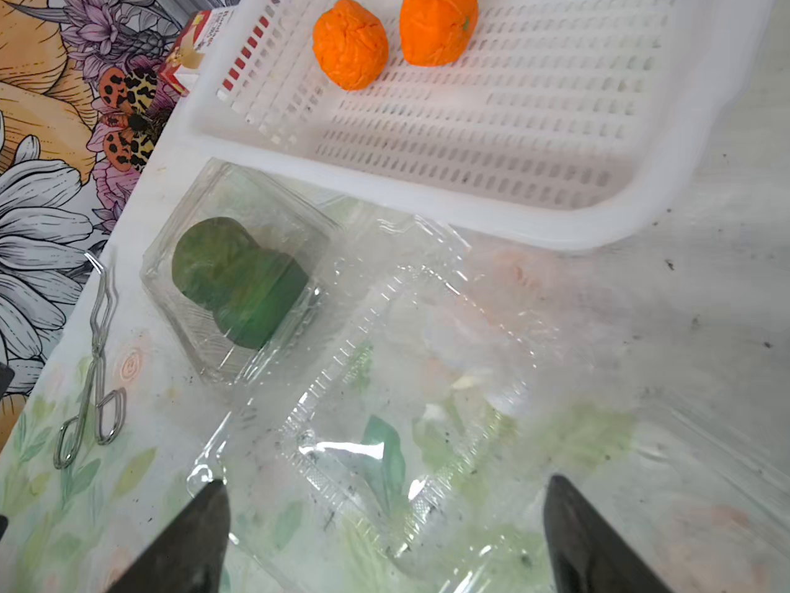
Compute the distance from the fingertips to the white perforated basket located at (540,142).
24.8 centimeters
Fingertips to the green fruit located at (267,279): how far?
21.8 centimeters
Do we move right or left to line up with the orange fruit located at (350,41)?
left
Along the gripper's pointing direction, how far is the fingertip plane from the orange fruit located at (350,41)?
33.3 centimeters
In the left-right direction, how far is the container located at (242,343) from the fingers?
left: 10.4 centimeters
How much more must the gripper move forward for its fingers to be level with the container located at (242,343)?
18.2 centimeters
